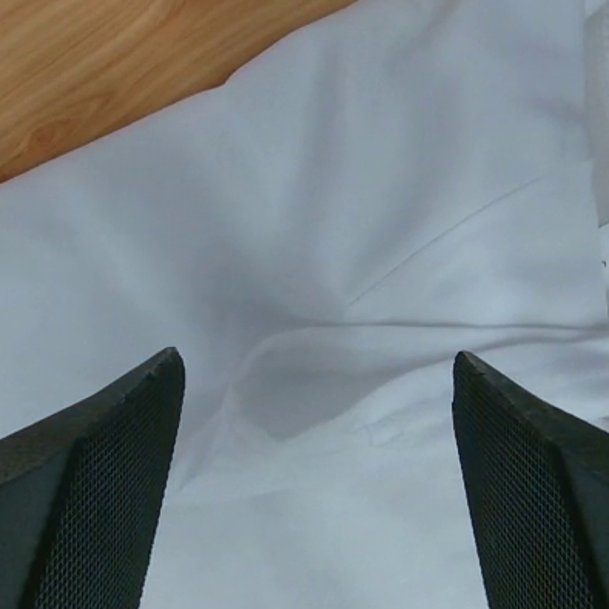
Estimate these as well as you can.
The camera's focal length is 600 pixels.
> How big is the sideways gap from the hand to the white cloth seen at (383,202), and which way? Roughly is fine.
Right 2 centimeters.
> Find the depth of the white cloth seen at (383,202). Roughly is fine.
20 centimeters.
